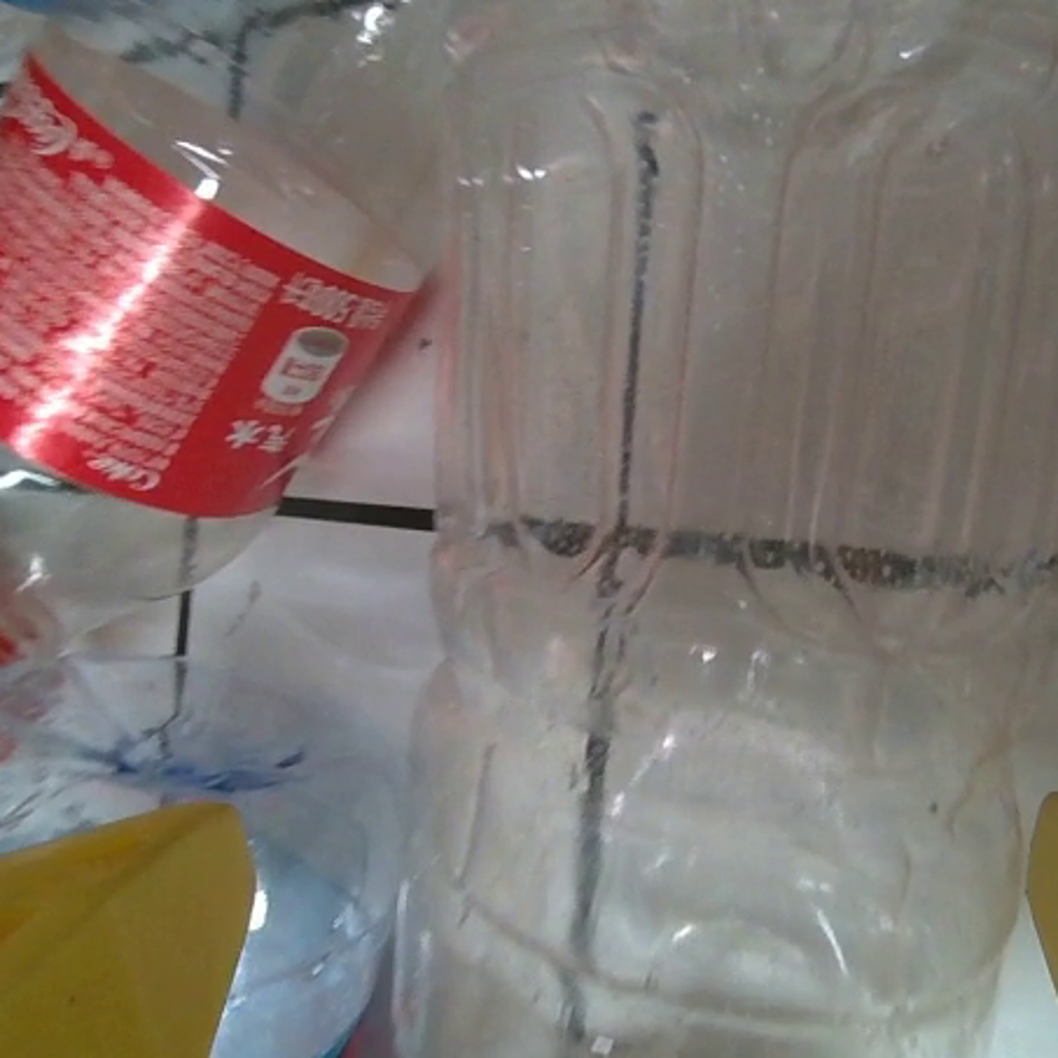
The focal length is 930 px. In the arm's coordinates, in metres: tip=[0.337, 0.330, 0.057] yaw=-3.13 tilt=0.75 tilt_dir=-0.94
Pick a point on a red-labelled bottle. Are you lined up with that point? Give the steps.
Red-labelled bottle: pixel (152, 335)
Where the gripper would land, going straight down: (780, 782)
Error right in the picture ~ -0.065 m
Error up in the picture ~ 0.062 m
Picture right, in the arm's axes = (cos(yaw), sin(yaw)) = (cos(-3.13), sin(-3.13)) = (-1.000, -0.012)
Picture up, in the arm's axes = (-sin(yaw), cos(yaw)) = (0.012, -1.000)
Move = error right * picture right + error up * picture up = -0.065 * (-1.000, -0.012) + 0.062 * (0.012, -1.000) = (0.066, -0.061) m
New position = tip + move = (0.337, 0.330) + (0.066, -0.061) = (0.403, 0.269) m
Distance to move = sqrt(0.066**2 + (-0.061)**2) = 0.090 m
Lined up (within 0.02 m)? 0.090 >= 0.02, so no
